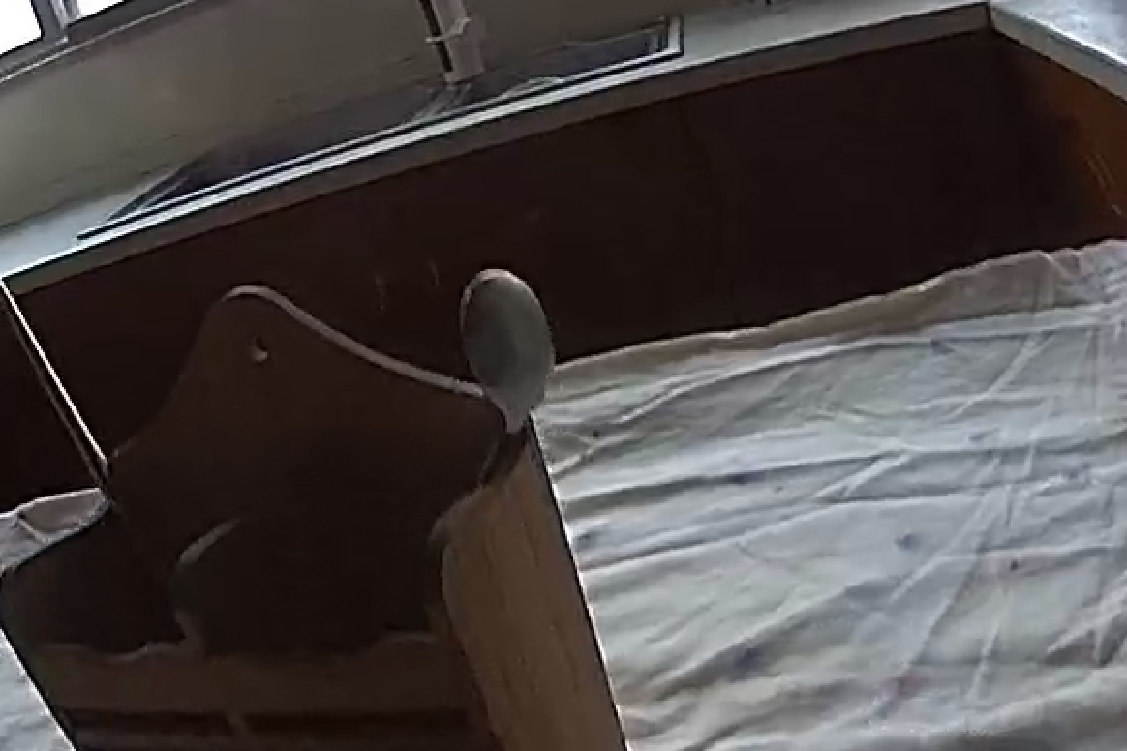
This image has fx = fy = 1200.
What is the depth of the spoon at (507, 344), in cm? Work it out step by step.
True span: about 3.8 cm
Opposite edges: (492, 270), (523, 422)
Span in pixels = sqrt((523 - 492)^2 + (422 - 270)^2) = 155 px
Depth = focal length * true span / span in pixels = 1200 * 3.8 / 155 = 29.4 cm
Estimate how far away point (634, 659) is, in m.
0.426
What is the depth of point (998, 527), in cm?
42.0
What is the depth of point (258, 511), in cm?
33.9
